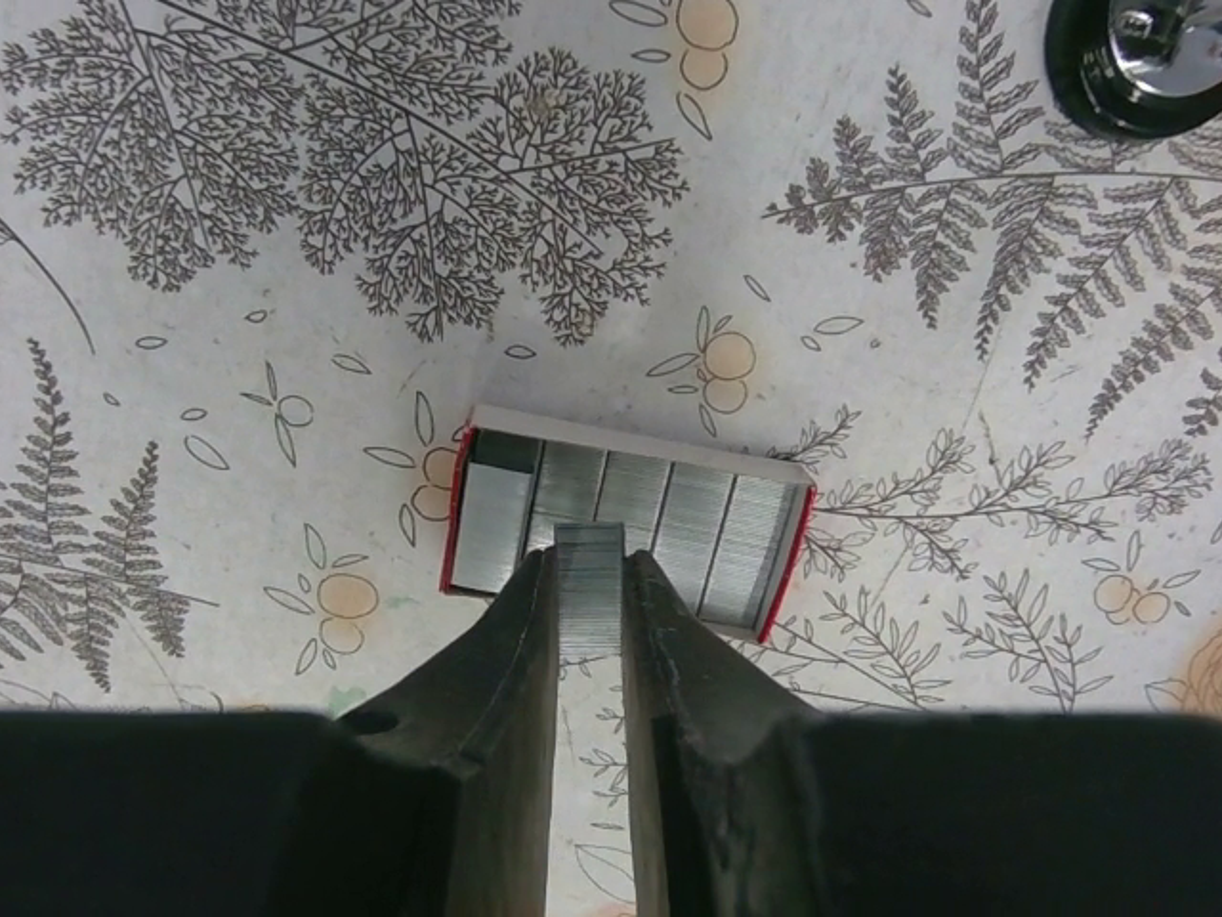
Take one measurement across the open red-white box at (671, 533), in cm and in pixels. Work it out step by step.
Real size ≈ 7.0 cm
Edge pixels: (451, 497), (799, 555)
Apparent size = √((799 - 451)² + (555 - 497)²) = 353 px
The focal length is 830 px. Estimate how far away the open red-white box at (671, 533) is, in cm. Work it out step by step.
Distance from the camera = focal length × real size / apparent size = 830 × 7.0 / 353 = 16.5 cm
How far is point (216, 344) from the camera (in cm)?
15.8
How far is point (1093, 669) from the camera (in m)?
0.191
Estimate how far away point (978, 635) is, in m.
0.187
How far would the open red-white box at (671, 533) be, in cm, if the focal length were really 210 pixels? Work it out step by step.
Distance from the camera = focal length × real size / apparent size = 210 × 7.0 / 353 = 4.2 cm
